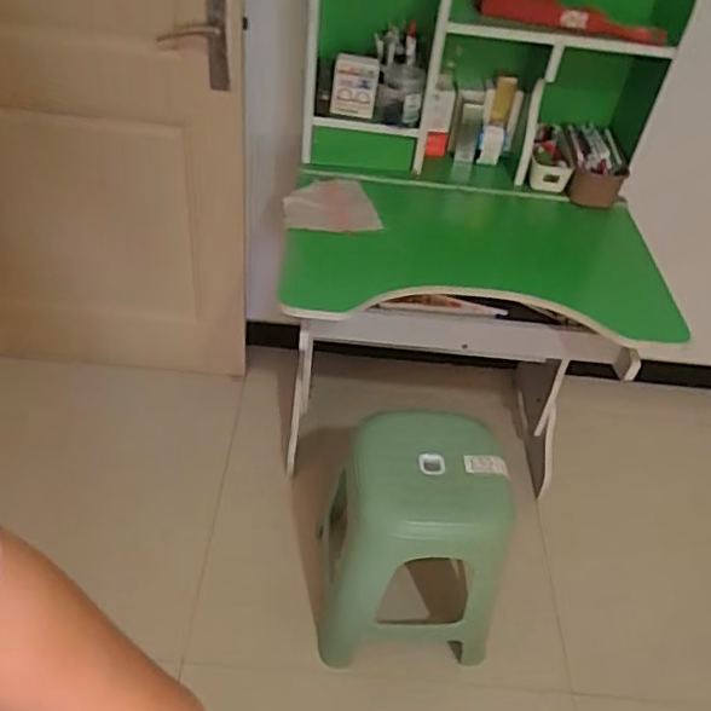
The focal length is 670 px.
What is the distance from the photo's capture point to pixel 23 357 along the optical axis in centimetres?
182.8

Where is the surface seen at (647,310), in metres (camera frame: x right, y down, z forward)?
(0.649, -0.101, 1.490)

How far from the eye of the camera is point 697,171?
4.638 ft

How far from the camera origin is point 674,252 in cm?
156.0

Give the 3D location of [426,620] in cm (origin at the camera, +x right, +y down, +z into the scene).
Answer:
(13.6, 50.9, 128.6)

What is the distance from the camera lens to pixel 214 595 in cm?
153.0

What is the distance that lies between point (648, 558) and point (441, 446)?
832 mm

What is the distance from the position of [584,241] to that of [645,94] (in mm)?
301

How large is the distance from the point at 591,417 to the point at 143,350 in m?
1.27

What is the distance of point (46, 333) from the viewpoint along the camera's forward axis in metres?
1.80

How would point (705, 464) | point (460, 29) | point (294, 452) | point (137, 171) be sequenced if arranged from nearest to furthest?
point (460, 29), point (137, 171), point (294, 452), point (705, 464)

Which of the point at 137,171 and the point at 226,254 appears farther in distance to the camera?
the point at 226,254

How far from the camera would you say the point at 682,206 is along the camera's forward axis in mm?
1460

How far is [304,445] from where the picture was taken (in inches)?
67.21

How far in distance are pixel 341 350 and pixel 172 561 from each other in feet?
2.28

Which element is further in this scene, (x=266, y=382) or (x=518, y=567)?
(x=266, y=382)

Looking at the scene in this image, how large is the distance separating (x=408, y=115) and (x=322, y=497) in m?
0.88

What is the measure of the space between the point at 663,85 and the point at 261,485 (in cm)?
124.5

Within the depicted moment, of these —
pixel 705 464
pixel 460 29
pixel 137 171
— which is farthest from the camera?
pixel 705 464

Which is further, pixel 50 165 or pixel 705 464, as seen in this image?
pixel 705 464

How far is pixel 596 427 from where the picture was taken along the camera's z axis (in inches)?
74.72

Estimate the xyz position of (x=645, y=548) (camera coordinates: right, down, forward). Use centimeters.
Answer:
(73.9, 49.2, 171.3)

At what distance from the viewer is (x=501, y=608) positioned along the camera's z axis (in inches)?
57.43
